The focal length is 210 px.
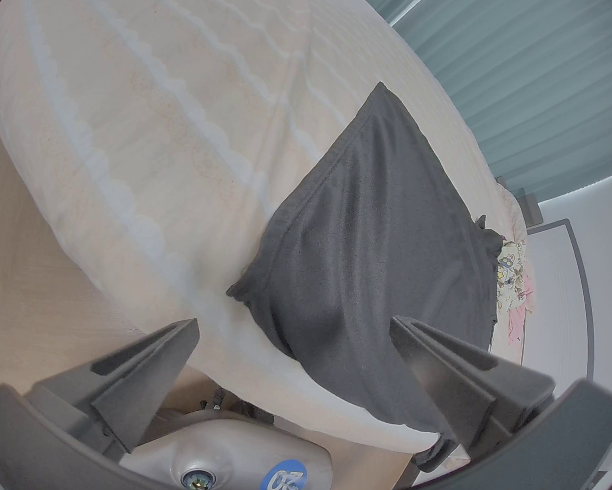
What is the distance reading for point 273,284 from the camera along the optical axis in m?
0.131

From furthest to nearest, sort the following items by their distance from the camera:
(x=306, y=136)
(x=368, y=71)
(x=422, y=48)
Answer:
(x=422, y=48) → (x=368, y=71) → (x=306, y=136)

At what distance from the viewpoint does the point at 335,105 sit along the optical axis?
215 mm

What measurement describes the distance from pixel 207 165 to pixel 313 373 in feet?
0.526

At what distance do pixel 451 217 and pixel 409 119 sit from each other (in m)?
0.187

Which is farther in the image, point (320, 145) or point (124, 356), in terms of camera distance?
point (320, 145)

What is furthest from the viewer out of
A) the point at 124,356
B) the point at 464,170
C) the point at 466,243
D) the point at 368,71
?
the point at 464,170

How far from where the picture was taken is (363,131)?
0.738 feet

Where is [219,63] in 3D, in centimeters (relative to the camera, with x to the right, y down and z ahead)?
(-7.7, -16.3, 13.7)

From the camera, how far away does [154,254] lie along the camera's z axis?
0.101 meters

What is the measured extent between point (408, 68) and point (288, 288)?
0.793 m

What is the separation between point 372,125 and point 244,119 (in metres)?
0.175

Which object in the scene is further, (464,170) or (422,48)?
(422,48)

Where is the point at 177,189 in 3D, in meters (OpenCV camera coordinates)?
(-0.078, -0.033, 0.111)

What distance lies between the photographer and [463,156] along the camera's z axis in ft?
1.864

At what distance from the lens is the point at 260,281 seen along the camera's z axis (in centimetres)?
12.6

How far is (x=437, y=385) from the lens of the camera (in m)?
0.060

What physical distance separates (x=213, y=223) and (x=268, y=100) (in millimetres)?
126

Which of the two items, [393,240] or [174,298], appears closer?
[174,298]

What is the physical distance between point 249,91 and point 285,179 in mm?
91

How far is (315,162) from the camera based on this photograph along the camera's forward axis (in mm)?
178

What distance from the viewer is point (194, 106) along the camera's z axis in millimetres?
121

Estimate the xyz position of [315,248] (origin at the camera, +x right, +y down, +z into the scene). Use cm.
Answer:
(0.7, 0.2, 15.2)
